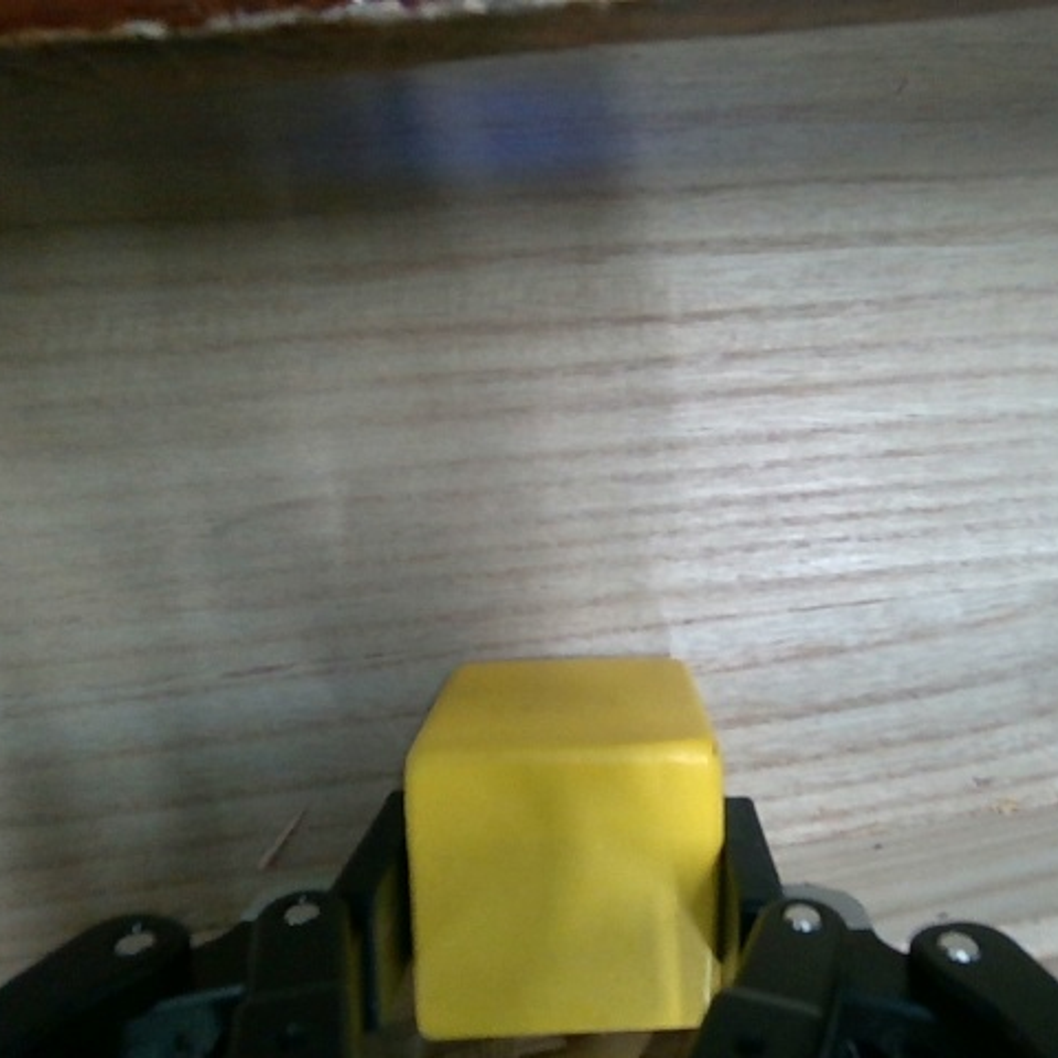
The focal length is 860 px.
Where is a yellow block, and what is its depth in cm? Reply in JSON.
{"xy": [567, 838], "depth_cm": 13.2}
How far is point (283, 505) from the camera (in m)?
0.171
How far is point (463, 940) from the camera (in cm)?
13.2
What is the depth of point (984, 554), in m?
0.188
